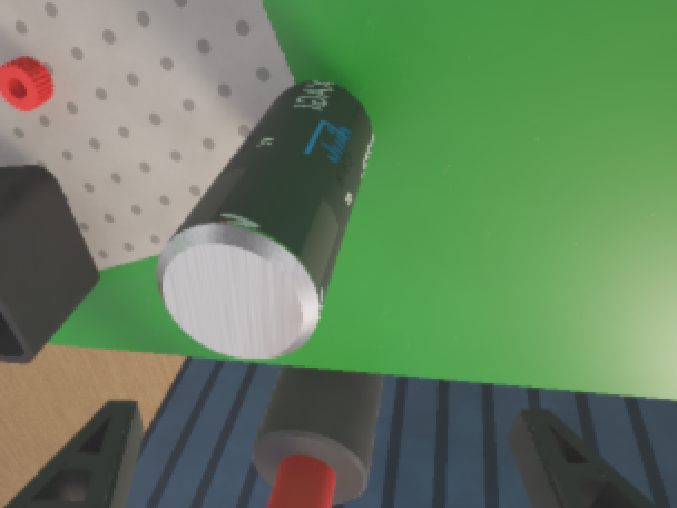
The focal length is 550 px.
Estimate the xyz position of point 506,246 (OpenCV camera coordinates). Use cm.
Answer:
(8.4, -0.4, 29.2)

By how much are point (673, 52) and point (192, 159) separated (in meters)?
0.217

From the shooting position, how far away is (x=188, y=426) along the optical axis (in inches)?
28.16

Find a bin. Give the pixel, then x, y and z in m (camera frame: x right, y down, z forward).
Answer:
(5, 248), at (-0.179, -0.003, 0.274)

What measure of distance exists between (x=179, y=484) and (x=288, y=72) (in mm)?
559

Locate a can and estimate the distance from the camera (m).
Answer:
(270,228), 0.155 m

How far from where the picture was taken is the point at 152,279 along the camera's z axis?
349 millimetres

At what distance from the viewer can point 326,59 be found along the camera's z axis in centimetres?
25.2

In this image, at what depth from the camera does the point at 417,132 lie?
265mm

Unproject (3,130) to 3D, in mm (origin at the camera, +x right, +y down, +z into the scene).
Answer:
(-196, -73, 302)

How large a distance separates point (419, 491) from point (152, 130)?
0.509 metres

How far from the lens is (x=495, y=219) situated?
0.284 metres

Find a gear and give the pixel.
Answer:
(30,76)

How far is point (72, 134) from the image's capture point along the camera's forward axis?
29.6 centimetres

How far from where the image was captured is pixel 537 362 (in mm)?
332

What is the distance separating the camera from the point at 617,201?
0.884 ft
